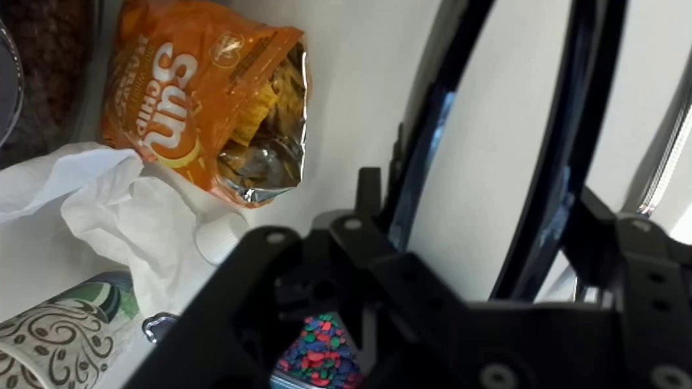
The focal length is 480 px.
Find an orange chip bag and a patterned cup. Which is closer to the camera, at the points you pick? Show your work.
Orange chip bag: at (202, 94), depth ≈ 23.9 cm
Patterned cup: at (44, 336), depth ≈ 30.3 cm
Comparison: 23.9 < 30.3
Answer: orange chip bag
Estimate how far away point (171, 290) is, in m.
0.365
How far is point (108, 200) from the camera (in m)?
0.321
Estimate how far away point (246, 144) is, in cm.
30.0
